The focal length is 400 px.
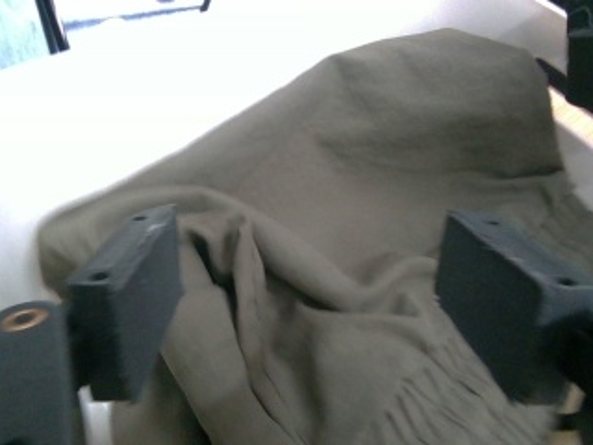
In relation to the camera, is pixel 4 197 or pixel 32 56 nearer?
pixel 4 197

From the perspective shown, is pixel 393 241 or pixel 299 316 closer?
pixel 299 316

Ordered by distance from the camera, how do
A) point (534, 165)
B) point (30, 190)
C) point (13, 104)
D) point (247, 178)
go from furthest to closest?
1. point (534, 165)
2. point (247, 178)
3. point (30, 190)
4. point (13, 104)

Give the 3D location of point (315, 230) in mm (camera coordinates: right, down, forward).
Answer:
(9, 4, 197)

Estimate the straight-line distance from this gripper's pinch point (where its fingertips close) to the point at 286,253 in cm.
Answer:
4.1

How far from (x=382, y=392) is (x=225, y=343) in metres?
0.054

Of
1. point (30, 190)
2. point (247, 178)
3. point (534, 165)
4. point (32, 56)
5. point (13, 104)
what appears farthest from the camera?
point (32, 56)

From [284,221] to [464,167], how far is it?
101 millimetres

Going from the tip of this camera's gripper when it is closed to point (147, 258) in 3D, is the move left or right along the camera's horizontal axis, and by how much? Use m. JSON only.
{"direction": "left", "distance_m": 0.033}

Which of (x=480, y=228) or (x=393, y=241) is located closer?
(x=480, y=228)

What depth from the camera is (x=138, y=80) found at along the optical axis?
14.2cm

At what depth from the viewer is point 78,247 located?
0.133 m

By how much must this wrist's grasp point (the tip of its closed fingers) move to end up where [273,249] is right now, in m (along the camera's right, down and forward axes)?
(-0.012, 0.003, 0.040)

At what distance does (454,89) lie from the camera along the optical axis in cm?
19.6

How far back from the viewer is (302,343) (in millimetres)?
141

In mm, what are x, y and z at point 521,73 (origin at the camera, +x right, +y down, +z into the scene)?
(105, -70, 194)

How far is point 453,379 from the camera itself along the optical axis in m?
0.145

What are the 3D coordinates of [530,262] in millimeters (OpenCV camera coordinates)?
(44, 7, 78)

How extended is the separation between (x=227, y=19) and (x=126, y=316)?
0.125 metres

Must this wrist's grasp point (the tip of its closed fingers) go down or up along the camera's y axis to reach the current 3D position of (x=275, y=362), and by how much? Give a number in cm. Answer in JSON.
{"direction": "down", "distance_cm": 3.9}

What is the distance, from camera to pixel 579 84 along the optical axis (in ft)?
0.448

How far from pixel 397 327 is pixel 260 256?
5.6cm

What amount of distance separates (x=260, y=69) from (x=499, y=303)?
0.142 metres

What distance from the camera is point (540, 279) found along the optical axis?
72 millimetres

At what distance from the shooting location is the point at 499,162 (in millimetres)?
212

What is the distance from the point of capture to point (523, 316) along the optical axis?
0.245 feet

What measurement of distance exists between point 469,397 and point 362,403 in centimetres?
4.2
